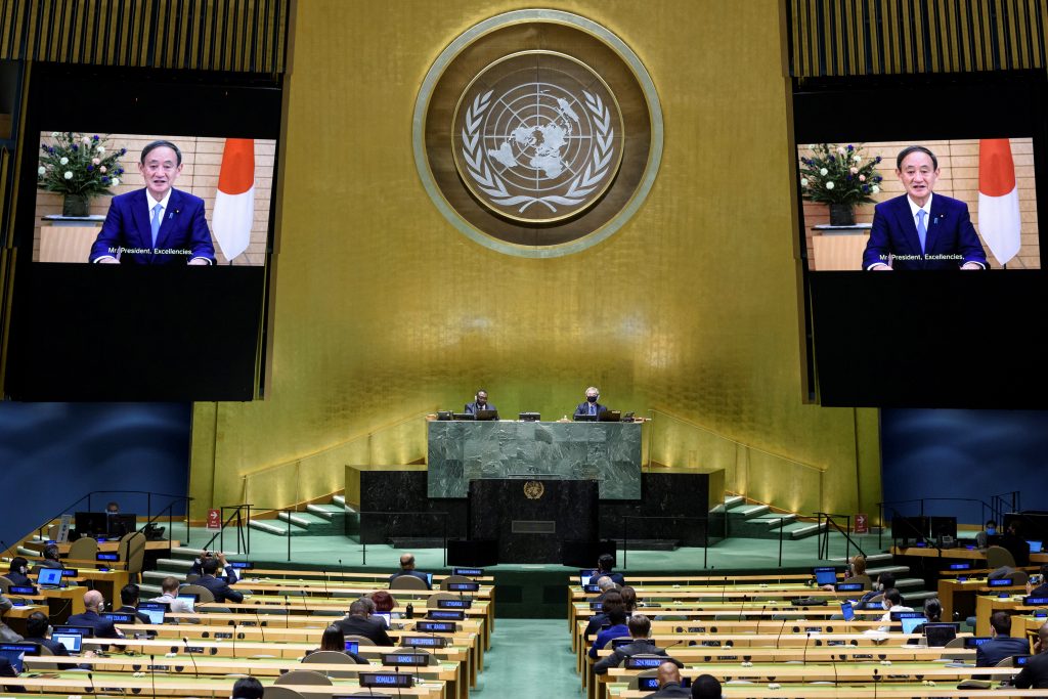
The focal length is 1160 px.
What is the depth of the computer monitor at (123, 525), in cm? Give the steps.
Endpoints: (106, 525), (136, 525)
Real span ≈ 36.0 cm
Span in pixels = 136 − 106 = 30 px
Distance from the camera = focal length × real span / span in pixels = 1160 × 36.0 / 30 = 1392.0 cm
